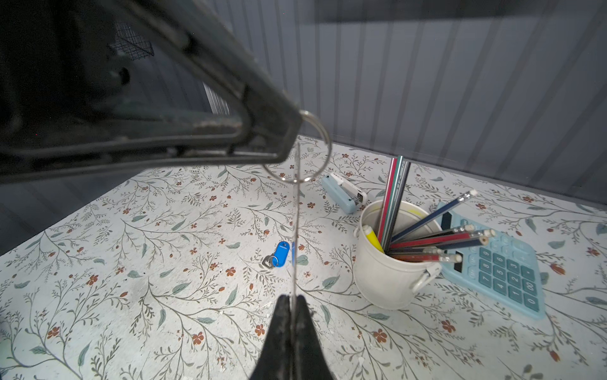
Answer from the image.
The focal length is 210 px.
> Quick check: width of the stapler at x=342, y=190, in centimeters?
5.3 centimeters
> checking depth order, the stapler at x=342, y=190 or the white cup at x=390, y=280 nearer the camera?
the white cup
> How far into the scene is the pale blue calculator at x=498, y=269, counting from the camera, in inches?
12.0 inches
